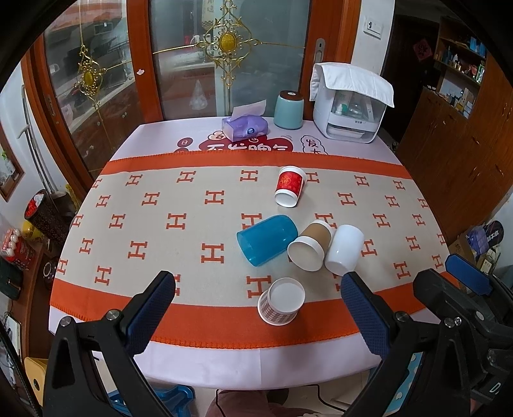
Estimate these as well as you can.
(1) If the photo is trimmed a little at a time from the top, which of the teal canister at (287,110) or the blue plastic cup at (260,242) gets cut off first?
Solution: The teal canister
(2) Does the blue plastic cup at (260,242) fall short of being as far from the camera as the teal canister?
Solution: Yes
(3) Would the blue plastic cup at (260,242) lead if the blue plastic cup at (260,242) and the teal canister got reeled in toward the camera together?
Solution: Yes
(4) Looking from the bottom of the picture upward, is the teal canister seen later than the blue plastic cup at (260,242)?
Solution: Yes
